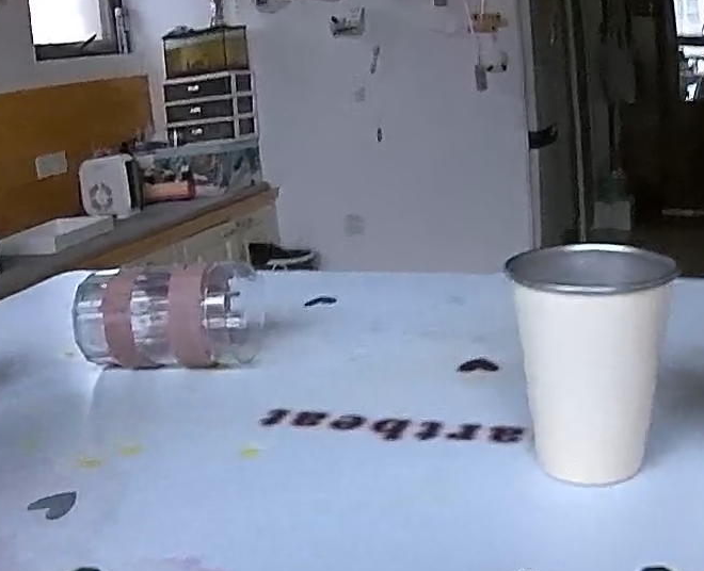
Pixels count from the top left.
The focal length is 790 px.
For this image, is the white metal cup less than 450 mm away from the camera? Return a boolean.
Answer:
true
